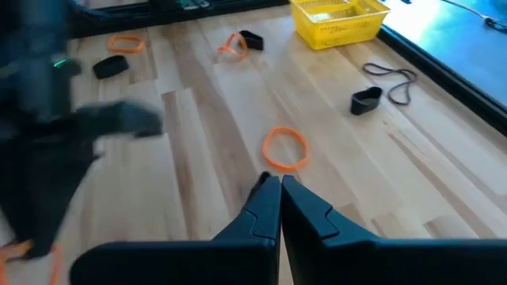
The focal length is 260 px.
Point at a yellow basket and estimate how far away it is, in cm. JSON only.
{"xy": [335, 23], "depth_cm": 41.8}
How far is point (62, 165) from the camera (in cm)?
17.6
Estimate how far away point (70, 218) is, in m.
0.26
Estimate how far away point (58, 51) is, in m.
0.18
